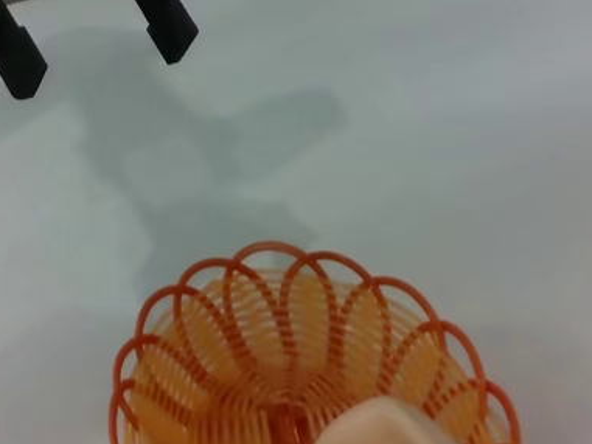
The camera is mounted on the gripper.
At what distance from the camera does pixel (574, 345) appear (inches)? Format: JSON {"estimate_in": 16.6}
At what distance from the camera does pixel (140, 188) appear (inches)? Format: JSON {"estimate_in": 20.8}
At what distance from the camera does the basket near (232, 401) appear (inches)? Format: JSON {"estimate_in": 14.1}
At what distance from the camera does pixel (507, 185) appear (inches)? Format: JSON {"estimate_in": 20.2}
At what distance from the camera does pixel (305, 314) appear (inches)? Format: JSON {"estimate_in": 14.9}
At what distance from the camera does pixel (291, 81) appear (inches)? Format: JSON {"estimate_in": 24.1}
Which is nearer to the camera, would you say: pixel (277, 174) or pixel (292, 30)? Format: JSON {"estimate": "pixel (277, 174)"}
